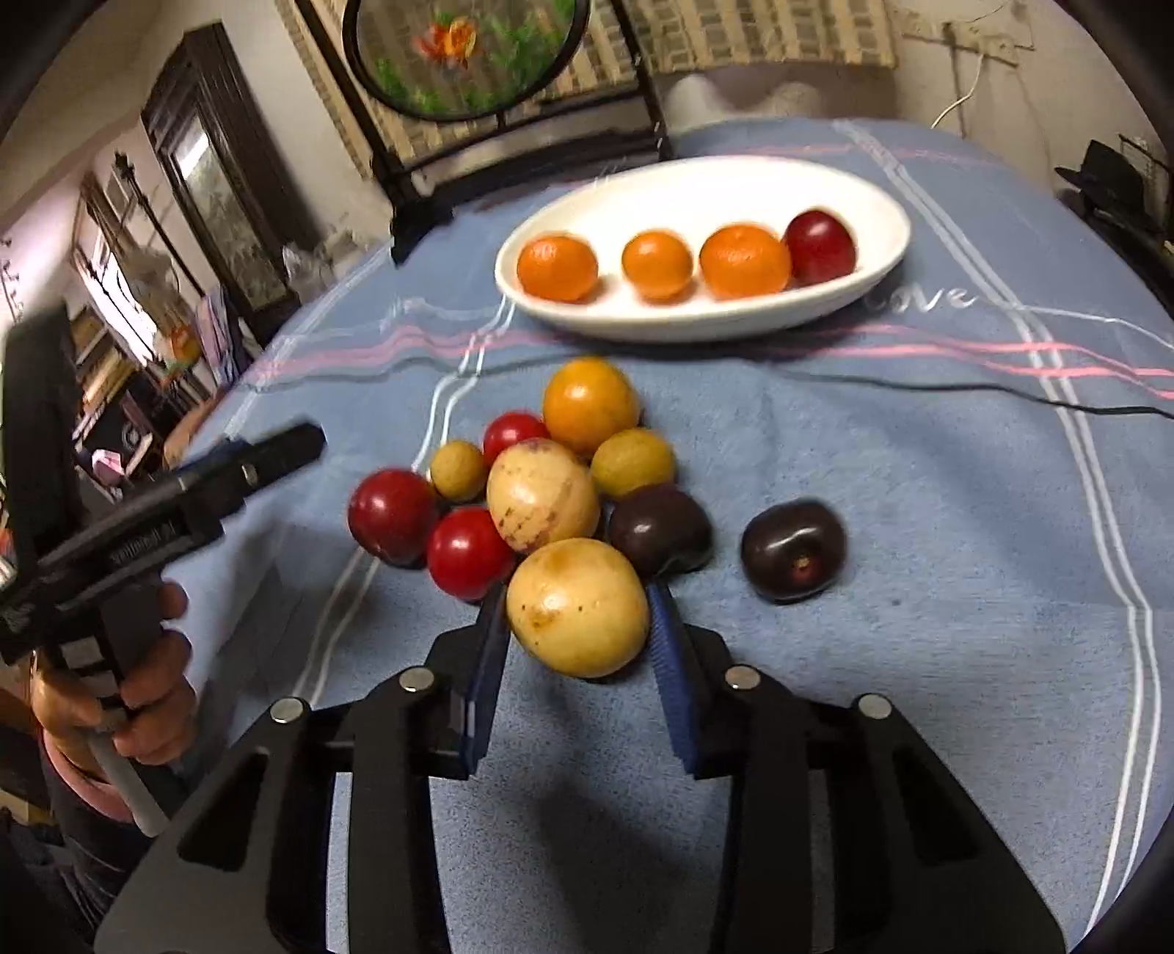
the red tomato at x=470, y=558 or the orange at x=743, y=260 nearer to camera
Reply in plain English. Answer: The red tomato is closer to the camera.
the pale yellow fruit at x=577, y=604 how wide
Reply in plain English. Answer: About 1.3 in.
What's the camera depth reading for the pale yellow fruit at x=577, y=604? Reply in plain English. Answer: Depth: 4.0 in.
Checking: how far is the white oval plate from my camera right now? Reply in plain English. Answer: Around 11.7 in.
